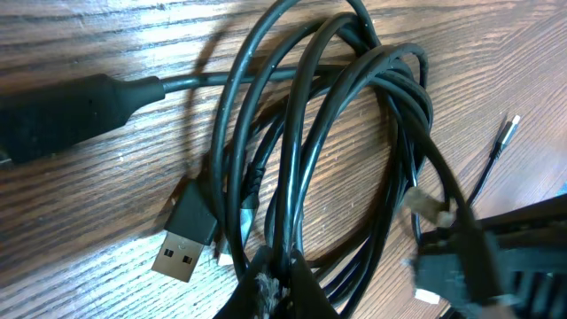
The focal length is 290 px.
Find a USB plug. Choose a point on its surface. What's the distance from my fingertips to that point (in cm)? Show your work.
Where the fingertips would meet: pixel (281, 262), depth ≈ 9.5 cm
USB plug: pixel (191, 225), depth ≈ 9.7 cm
Forward = object depth − fingertip depth = 9.7 − 9.5 = 0.2 cm
Right of the fingertips ≈ -3.0 cm
Down from the fingertips ≈ -1.2 cm
Straight-line distance = √(forward² + right² + down²) = √(0.2² + (-3.0)² + (-1.2)²) = 3.2 cm
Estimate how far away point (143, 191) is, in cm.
9.0
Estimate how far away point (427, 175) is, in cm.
20.4
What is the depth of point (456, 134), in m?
0.213
